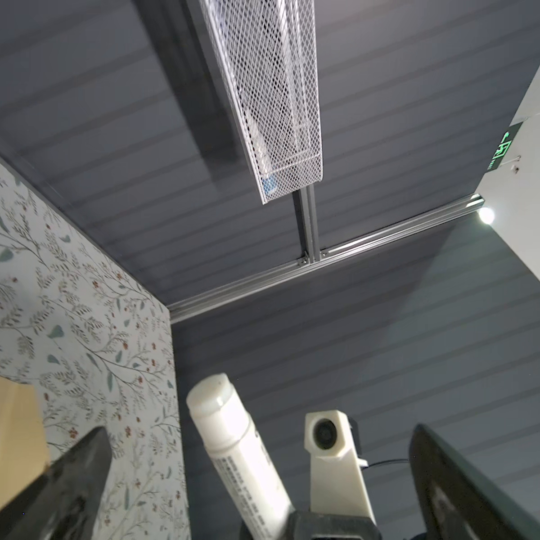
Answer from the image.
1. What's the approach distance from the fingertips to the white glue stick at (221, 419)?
Still 3.2 centimetres.
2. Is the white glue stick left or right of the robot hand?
Going by the photo, left.
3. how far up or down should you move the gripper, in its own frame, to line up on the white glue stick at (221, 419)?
Move 2.8 centimetres down.
